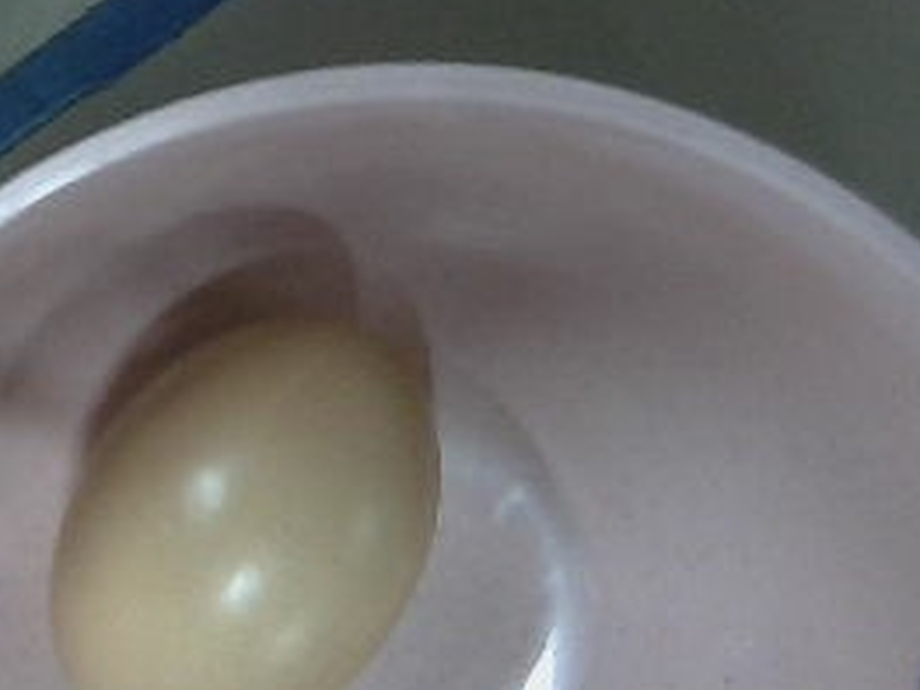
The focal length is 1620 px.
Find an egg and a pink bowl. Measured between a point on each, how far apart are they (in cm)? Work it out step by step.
Egg: at (250, 523), depth ~ 19.1 cm
Pink bowl: at (760, 471), depth ~ 20.3 cm
Gap in the image plane ~ 6.4 cm
Depth gap = 20.3 - 19.1 = 1.2 cm
Straight-line distance = sqrt(gap in the image plane**2 + depth gap**2) = sqrt(6.4**2 + 1.2**2) = 6.5 cm
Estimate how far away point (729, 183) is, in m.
0.16
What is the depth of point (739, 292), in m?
0.18
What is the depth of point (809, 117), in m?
0.22
